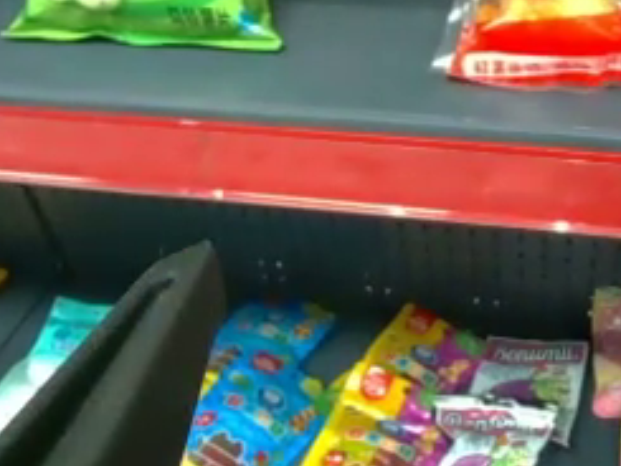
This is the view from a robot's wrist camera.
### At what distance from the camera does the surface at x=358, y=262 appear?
Roughly 88.8 cm from the viewpoint.

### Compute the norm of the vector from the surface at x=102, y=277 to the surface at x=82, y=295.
I'd say 4.1 cm.

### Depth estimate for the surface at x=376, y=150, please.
I'd estimate 41.3 cm.

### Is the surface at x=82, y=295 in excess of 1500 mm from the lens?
Nope

